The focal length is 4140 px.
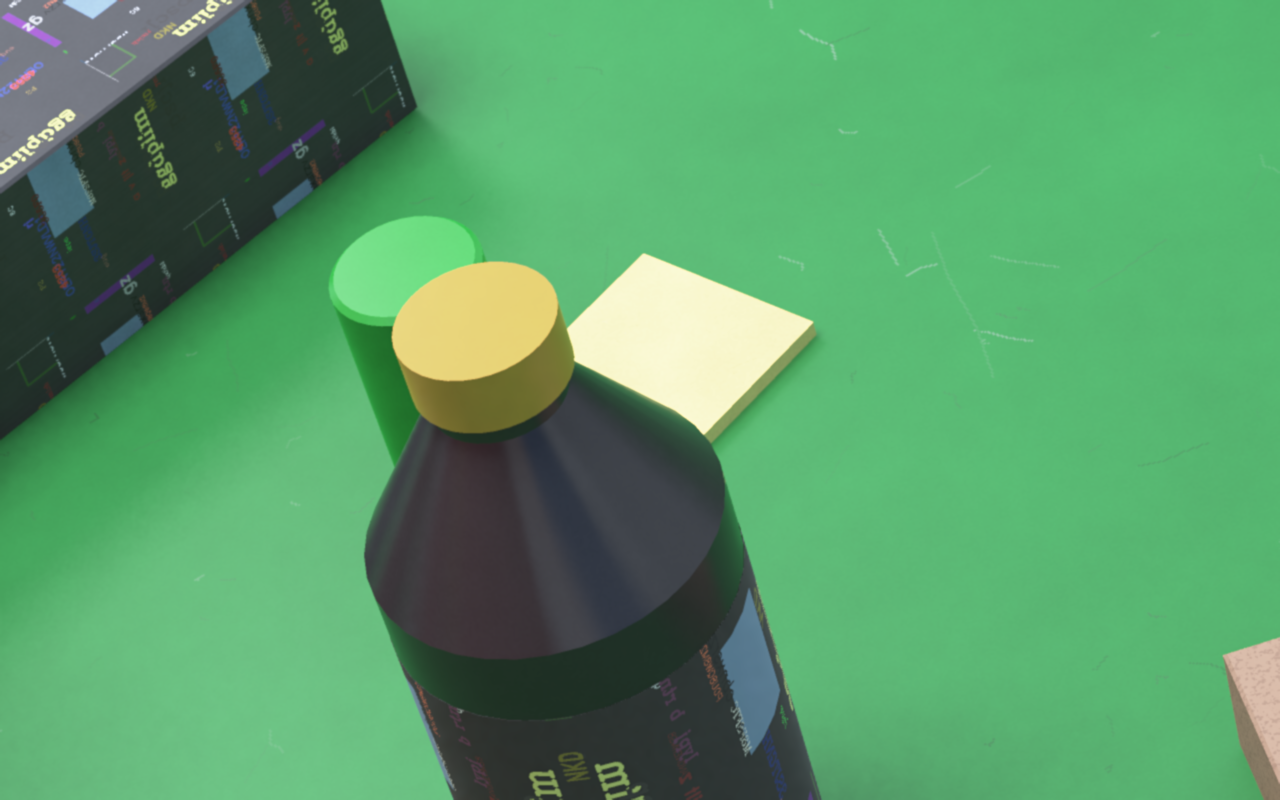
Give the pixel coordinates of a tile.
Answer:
(687, 342)

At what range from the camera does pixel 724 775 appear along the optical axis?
0.77 metres

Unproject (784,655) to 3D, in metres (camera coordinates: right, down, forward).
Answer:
(0.031, 0.055, 0.884)

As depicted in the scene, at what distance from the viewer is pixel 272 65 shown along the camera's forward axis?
1.00m

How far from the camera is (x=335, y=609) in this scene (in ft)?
3.03

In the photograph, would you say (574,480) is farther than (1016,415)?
No

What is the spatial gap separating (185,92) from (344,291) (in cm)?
10.8

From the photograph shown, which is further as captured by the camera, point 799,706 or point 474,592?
point 799,706

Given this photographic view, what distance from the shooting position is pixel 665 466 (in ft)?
2.44

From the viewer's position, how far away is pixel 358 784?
88.5 cm

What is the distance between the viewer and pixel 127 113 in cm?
97.8

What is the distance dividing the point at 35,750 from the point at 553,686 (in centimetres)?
21.1

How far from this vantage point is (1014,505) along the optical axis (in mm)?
901

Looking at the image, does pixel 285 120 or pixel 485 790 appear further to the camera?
pixel 285 120

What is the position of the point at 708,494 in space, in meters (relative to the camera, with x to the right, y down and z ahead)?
(0.012, 0.017, 0.751)

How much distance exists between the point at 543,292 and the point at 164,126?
0.925 ft

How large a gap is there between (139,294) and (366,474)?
0.288ft

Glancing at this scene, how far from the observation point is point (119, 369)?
39.39 inches
